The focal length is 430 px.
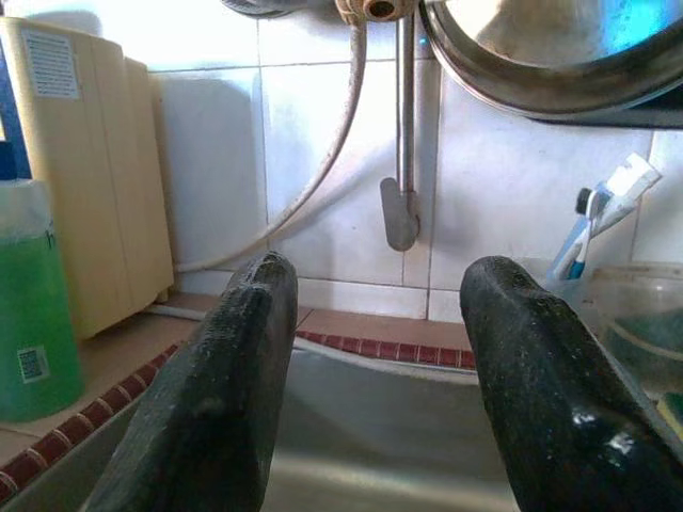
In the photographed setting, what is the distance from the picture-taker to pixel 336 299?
0.51m

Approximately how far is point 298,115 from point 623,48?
11.66 inches

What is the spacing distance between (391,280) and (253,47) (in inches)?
11.62

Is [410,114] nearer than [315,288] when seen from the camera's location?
Yes

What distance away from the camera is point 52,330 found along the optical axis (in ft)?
1.02

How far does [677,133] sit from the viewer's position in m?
0.38

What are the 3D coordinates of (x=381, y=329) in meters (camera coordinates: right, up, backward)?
(0.044, -0.084, -0.465)

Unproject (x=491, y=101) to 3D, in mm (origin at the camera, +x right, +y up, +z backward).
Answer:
(139, 137, -395)

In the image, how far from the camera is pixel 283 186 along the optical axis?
49.0cm

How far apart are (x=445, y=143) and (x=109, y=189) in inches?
13.00

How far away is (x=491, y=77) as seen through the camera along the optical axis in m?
0.37

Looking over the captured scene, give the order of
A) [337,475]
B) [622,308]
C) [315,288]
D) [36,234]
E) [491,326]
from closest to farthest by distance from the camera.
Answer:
[491,326] → [36,234] → [622,308] → [337,475] → [315,288]

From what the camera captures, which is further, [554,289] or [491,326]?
[554,289]

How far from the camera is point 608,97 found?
34.1cm

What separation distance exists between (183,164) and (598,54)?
432mm

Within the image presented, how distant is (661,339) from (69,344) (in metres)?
0.45

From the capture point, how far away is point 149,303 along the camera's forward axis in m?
0.49

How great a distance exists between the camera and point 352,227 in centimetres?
48.0

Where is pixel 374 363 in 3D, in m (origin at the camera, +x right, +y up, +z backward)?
(0.031, -0.105, -0.406)

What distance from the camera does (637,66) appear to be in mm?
320

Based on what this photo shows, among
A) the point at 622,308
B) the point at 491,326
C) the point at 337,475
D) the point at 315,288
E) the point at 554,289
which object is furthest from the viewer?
the point at 315,288

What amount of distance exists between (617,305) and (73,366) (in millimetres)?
429
